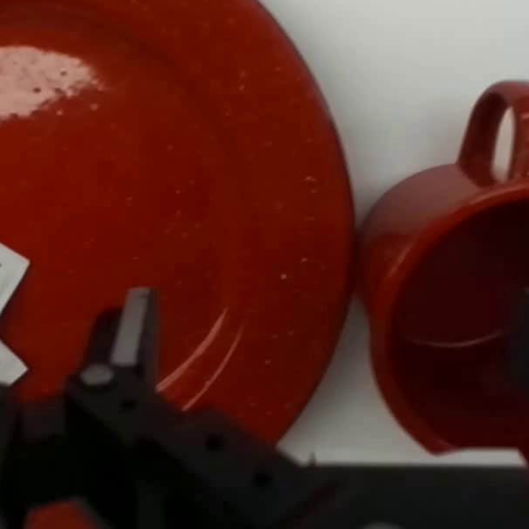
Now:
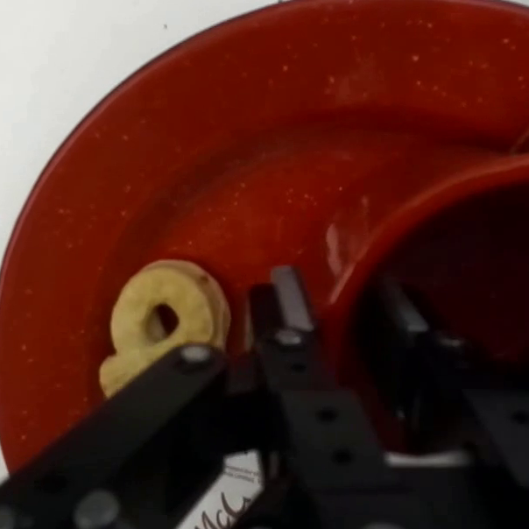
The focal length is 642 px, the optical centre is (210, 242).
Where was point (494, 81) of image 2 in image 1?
[189, 19]
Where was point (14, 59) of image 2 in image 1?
out of view
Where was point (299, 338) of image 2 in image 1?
on the gripper
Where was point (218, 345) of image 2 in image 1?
out of view
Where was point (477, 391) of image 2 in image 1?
on the gripper
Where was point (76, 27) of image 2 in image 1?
out of view
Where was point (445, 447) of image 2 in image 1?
on the gripper
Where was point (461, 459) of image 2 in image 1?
on the gripper
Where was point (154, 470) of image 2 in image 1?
on the gripper
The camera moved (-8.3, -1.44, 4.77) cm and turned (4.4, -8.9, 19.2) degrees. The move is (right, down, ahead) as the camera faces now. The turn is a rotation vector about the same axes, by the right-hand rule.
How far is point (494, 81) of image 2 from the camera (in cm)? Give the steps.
Same point in image 1: (189, 19)
Lens distortion: small
With the camera's turn undone = (189, 19) rotated by (-4.4, 8.9, -19.2) degrees = (224, 75)
Disparity in x = 224 - 494 = -270 px
Pixels from centre = 224 - 210 = 14 px
Depth = (focal length * move right - pixels from centre * move ahead) / disparity = (642 * (-8.3) - 14 * 4.77) / (-270) = (-5328.6 - 66.78) / (-270) = -5395.38 / (-270) = 20.0 cm
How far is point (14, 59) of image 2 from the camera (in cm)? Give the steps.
Same point in image 1: out of view, so can't triangulate
Depth ~ 23.9 cm
